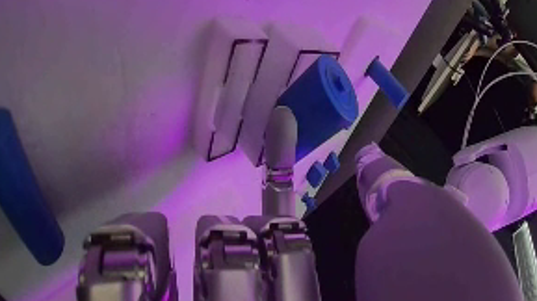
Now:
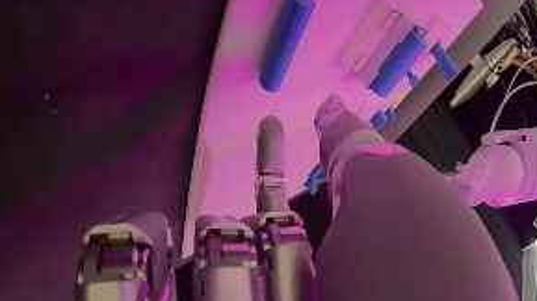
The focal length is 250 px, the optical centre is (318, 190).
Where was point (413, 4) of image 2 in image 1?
[307, 18]
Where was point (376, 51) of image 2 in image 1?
[245, 115]
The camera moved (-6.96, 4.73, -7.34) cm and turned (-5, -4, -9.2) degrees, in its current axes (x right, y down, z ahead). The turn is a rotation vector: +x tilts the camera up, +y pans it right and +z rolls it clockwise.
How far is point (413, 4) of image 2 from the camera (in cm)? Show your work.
Match in image 1: (307, 18)
Lens distortion: too large to triangulate
Estimated depth: about 19.1 cm
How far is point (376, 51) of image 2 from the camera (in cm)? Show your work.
Match in image 1: (245, 115)
Lens distortion: too large to triangulate
Estimated depth: about 19.2 cm
